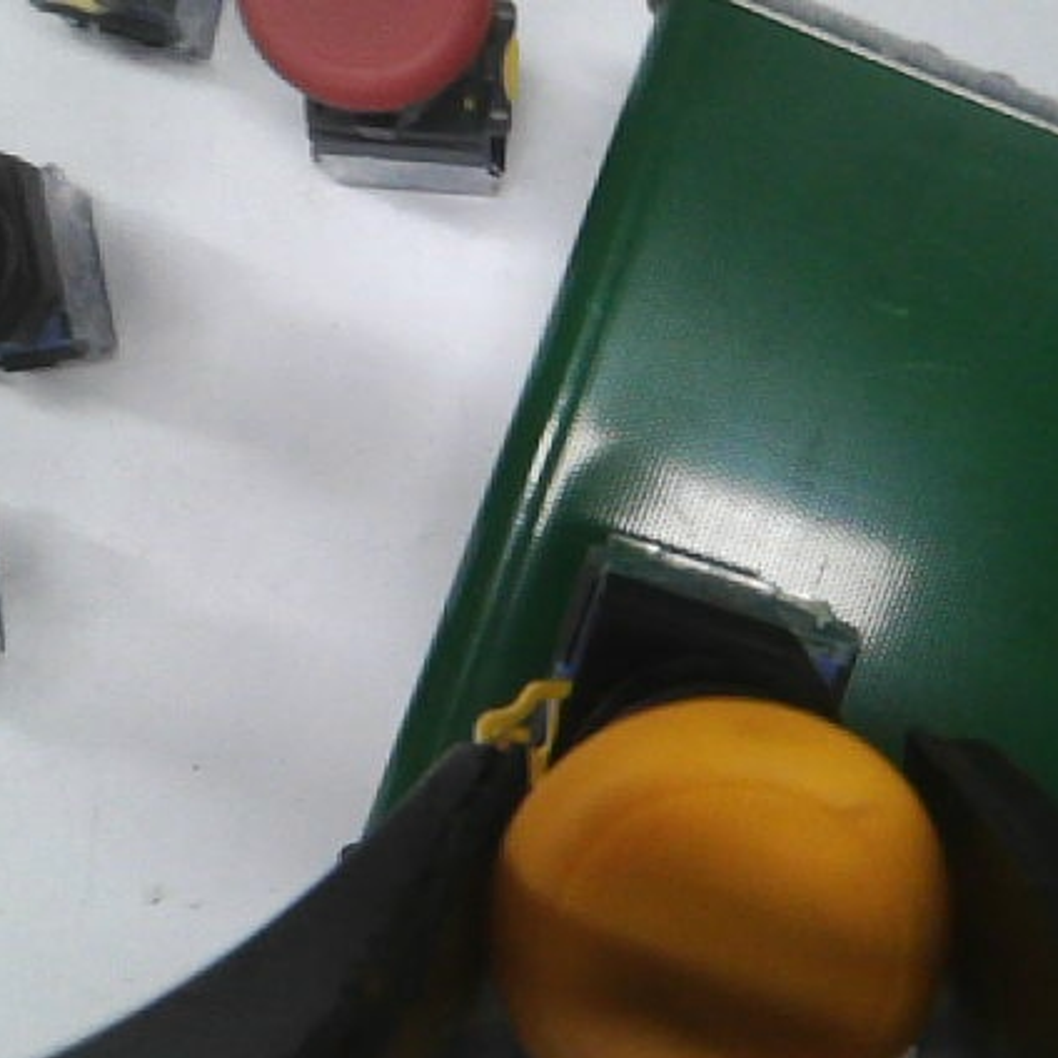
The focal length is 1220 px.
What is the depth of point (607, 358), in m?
0.19
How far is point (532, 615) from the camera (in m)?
0.19
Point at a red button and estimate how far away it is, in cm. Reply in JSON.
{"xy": [363, 56], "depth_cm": 18.3}
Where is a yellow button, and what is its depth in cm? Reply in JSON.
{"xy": [722, 887], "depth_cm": 9.8}
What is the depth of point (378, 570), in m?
0.26
